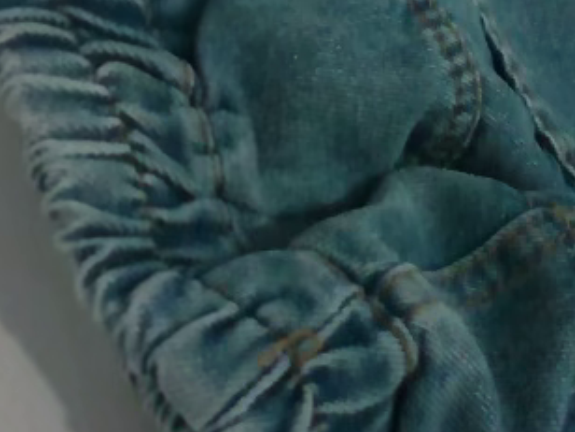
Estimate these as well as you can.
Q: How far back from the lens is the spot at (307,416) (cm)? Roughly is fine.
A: Roughly 18 centimeters.
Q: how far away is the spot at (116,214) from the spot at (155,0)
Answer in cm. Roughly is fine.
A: I get 5 centimeters.
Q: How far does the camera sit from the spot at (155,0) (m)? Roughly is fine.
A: Approximately 0.22 meters.
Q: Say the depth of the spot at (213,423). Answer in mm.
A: About 179 millimeters from the camera.
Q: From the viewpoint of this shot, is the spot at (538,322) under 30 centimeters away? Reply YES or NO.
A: YES
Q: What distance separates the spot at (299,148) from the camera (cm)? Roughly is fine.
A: Somewhere near 21 centimeters.
